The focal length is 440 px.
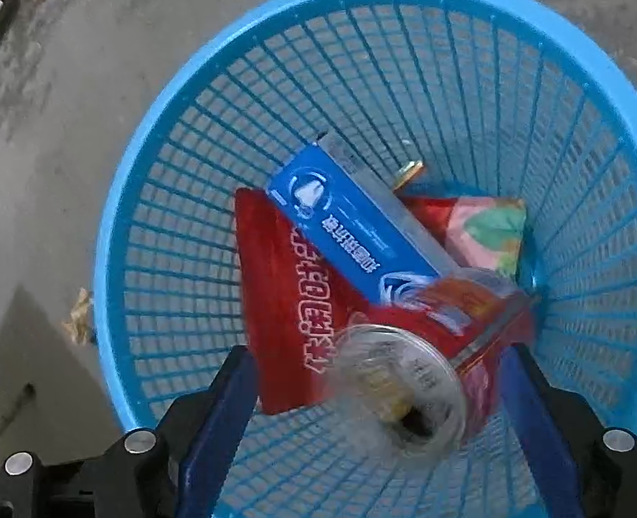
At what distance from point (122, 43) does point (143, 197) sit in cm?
59.1

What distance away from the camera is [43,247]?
63.5 centimetres

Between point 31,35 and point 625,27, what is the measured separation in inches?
49.52

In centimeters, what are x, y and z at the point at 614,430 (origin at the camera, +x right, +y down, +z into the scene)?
(5.8, 3.5, 6.9)

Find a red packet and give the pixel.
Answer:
(283, 304)

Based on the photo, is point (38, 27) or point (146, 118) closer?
point (146, 118)

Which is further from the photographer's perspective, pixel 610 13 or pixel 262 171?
pixel 610 13

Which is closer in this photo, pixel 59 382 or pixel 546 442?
pixel 546 442

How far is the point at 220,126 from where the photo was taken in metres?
0.227

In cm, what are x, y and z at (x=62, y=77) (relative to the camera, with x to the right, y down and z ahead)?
(-52.1, -34.5, 71.5)

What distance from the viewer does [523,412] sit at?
9.2 cm

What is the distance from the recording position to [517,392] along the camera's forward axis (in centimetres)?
9.7

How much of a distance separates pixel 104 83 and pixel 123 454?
0.723 metres

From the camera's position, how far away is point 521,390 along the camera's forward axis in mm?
95

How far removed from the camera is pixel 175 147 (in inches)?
8.16

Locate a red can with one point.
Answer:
[420,376]

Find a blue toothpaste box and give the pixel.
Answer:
(348,225)

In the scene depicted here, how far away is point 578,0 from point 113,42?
2.328ft

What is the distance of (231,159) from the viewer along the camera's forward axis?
0.797 feet

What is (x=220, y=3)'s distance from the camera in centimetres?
54.2
